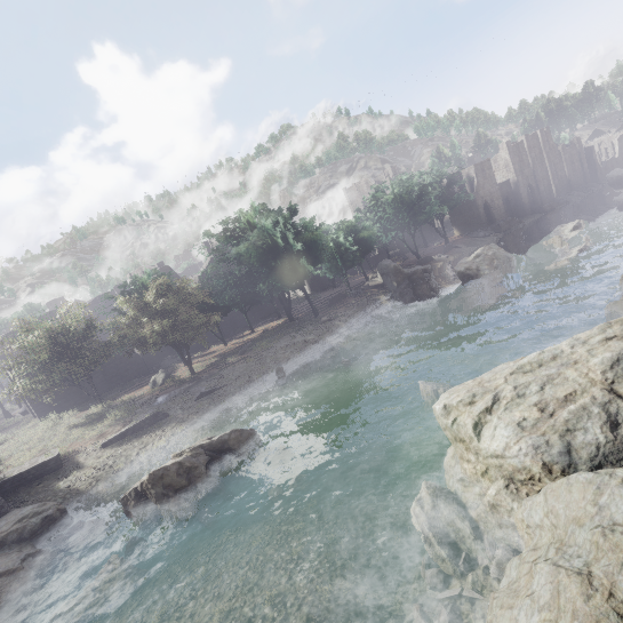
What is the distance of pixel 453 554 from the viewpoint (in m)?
8.87

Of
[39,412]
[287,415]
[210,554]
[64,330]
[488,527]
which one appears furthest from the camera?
[39,412]

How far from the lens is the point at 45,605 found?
13.5 m

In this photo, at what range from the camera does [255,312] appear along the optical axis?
51.4m

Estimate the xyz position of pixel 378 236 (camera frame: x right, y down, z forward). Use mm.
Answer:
(9307, -10348, 49626)

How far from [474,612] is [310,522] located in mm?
5845

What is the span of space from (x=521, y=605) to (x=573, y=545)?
136 centimetres

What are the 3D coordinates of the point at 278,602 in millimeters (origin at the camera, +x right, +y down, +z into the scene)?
(-861, 7733, 9779)

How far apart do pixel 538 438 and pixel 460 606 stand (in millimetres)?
4199

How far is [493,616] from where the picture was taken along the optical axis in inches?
236

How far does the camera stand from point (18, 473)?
67.0 feet

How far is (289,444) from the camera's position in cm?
1738

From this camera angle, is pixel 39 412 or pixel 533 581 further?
pixel 39 412

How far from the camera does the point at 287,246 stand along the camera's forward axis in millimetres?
34190

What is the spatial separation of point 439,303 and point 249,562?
23.8 meters

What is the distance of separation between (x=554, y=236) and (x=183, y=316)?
3628 centimetres

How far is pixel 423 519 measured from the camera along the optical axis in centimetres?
969

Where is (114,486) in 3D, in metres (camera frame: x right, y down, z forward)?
(-9.98, 8.91, 19.17)

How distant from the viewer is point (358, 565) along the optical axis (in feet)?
34.3

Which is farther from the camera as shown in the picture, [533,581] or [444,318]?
[444,318]

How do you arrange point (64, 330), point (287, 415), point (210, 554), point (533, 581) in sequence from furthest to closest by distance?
1. point (64, 330)
2. point (287, 415)
3. point (210, 554)
4. point (533, 581)

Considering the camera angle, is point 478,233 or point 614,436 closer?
point 614,436

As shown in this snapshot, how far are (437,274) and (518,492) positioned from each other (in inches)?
1477
